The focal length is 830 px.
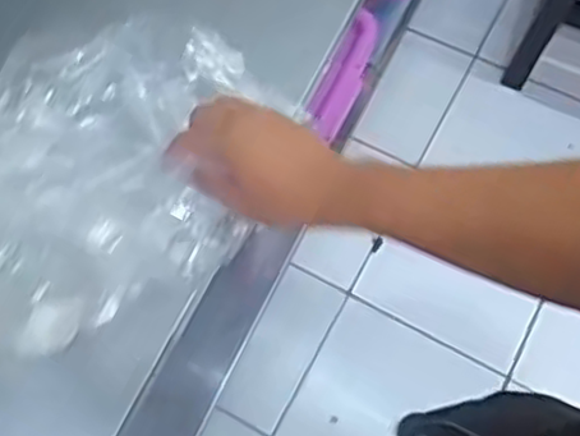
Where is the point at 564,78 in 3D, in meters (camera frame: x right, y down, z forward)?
(0.503, -0.264, 1.667)

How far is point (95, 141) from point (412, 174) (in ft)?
0.880

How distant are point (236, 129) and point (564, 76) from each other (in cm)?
124.4

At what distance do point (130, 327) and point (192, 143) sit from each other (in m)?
0.172

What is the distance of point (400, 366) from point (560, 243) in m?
1.006

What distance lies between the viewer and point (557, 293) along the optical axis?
0.494 metres

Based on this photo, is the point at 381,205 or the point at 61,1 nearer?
the point at 381,205

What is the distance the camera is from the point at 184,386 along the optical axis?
54.54 inches

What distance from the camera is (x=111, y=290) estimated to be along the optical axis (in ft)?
1.882

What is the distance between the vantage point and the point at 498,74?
1.686 meters

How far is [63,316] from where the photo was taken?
22.05 inches

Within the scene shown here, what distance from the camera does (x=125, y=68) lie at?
666mm

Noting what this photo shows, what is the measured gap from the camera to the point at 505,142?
1627 mm

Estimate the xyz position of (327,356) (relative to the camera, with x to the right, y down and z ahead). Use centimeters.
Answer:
(5.8, 23.4, 145.2)

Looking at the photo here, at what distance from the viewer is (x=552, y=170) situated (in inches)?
18.79

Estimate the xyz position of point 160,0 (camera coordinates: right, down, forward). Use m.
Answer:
(-0.129, -0.216, 0.808)

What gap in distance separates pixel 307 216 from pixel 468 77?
46.86 inches

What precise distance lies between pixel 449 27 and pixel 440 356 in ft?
2.225

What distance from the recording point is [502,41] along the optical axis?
1739mm
